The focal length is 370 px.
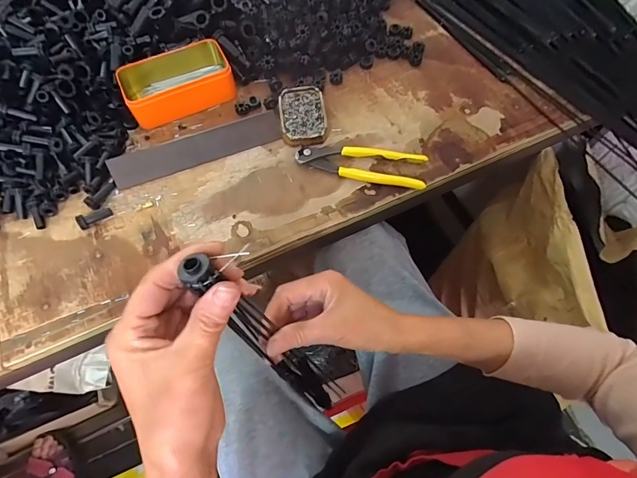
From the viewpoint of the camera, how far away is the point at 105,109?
49.5 cm

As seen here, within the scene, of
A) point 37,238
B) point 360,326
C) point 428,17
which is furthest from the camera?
point 428,17

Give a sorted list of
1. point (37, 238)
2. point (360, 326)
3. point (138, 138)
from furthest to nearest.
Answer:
point (138, 138) → point (37, 238) → point (360, 326)

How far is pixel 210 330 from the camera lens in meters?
0.215

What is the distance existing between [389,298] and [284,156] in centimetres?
22.9

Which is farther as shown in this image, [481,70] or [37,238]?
[481,70]

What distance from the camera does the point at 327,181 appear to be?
1.546 ft

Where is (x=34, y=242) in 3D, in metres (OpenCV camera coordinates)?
(-0.336, 0.004, 0.437)

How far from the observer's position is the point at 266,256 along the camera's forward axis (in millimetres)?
438

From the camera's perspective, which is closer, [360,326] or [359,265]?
[360,326]

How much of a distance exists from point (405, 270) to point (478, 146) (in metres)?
0.186

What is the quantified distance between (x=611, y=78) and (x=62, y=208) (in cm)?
73.1

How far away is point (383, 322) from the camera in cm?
32.5

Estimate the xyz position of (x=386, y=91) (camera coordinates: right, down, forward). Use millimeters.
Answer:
(97, -211, 527)

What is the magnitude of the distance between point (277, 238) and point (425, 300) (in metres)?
0.203

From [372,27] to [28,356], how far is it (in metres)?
0.604

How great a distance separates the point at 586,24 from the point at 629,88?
0.114 meters

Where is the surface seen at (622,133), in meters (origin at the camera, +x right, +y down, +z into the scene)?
(0.391, -0.136, 0.473)

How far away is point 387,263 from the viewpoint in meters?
0.480

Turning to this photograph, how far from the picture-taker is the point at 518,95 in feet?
1.655

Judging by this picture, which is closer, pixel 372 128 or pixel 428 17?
pixel 372 128

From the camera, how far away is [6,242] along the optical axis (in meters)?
0.437

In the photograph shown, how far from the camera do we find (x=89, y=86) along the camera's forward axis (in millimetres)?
492
